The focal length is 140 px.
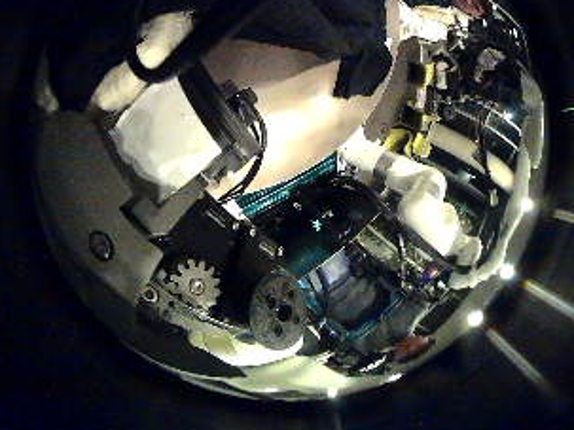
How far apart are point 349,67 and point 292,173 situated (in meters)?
0.231

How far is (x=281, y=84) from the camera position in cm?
13.4

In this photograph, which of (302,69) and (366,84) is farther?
(366,84)

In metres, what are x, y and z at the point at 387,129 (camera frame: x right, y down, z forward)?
(1.753, -1.233, 1.809)

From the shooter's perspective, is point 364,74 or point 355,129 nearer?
point 364,74

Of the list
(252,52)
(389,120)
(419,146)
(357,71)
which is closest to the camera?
(252,52)

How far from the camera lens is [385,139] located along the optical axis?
6.493 feet

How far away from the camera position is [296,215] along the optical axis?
46.9 centimetres

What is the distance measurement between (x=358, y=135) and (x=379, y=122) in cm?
190.2

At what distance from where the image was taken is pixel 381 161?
0.326 m

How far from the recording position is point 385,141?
204.1cm

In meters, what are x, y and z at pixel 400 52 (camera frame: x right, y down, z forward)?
(1.753, -1.986, 0.719)

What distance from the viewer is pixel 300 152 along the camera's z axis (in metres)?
0.248

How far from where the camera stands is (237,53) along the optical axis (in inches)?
3.25

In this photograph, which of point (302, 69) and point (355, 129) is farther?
point (355, 129)

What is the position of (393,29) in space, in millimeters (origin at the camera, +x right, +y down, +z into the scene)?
(312, -428, 87)

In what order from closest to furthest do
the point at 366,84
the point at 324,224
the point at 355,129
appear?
1. the point at 366,84
2. the point at 355,129
3. the point at 324,224

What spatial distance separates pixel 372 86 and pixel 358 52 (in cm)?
9.8

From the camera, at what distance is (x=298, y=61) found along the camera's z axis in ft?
0.377

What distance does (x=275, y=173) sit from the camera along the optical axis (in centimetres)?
25.6

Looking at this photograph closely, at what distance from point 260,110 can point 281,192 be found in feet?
0.862

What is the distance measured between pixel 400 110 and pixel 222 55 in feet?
10.185

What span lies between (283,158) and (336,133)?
0.135 meters
